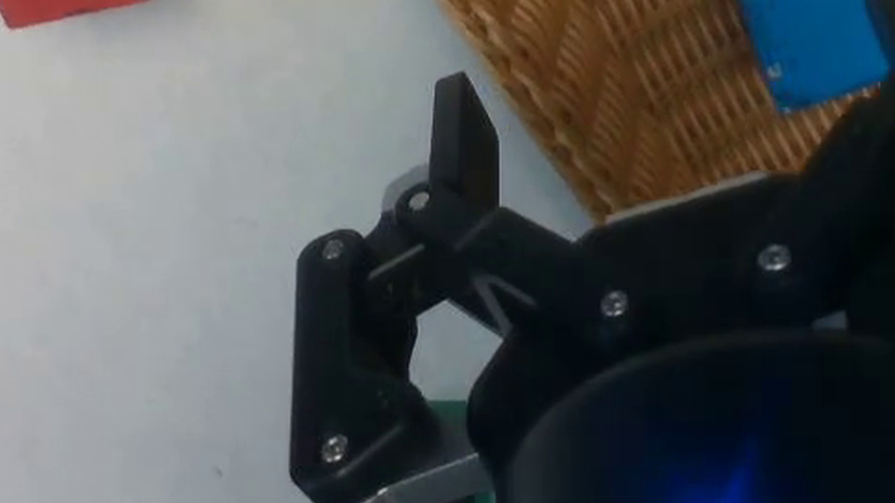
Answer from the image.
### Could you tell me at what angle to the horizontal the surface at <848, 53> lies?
approximately 6 deg

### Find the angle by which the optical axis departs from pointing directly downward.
approximately 33 deg

